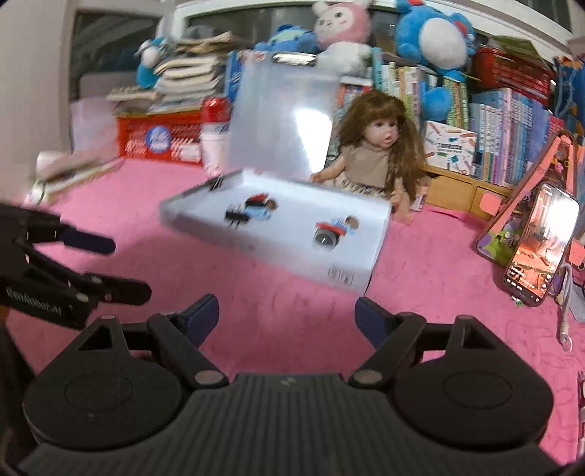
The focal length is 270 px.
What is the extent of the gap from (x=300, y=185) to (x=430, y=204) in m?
0.295

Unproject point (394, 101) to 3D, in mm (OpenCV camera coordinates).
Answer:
(188, -236, 424)

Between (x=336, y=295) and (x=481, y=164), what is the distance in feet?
1.543

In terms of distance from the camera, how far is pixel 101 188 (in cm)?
49.3

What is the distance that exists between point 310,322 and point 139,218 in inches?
12.32

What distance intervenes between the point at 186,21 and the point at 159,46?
10.46 inches

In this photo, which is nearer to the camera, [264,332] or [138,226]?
[264,332]

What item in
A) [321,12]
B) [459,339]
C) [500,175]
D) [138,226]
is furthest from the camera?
[321,12]

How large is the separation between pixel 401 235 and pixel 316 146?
25.5cm

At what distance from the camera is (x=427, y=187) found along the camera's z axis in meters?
0.494

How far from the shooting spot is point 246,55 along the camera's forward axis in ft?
1.747

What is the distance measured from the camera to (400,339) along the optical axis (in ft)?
0.237

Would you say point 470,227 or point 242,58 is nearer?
point 470,227

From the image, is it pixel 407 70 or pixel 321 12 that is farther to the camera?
pixel 321 12

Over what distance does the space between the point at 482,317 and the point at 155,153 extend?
0.829m

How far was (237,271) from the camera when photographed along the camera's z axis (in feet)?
0.972

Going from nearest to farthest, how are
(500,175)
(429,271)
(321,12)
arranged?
(429,271), (500,175), (321,12)

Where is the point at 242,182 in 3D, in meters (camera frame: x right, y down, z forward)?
(-0.094, -0.102, 0.537)

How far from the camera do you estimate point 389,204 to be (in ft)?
1.456

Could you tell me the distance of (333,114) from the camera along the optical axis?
1.738 feet

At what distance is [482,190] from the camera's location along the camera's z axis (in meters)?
0.478

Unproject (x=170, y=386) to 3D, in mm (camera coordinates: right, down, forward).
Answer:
(-27, 34, 50)

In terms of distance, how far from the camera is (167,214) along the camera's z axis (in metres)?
0.354
